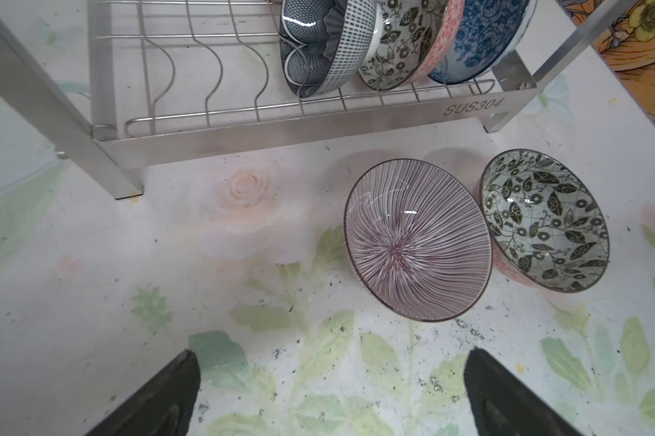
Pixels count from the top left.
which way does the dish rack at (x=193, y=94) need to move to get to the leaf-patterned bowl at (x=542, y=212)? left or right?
Right
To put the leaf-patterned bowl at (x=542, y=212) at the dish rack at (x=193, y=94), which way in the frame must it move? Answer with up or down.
Up
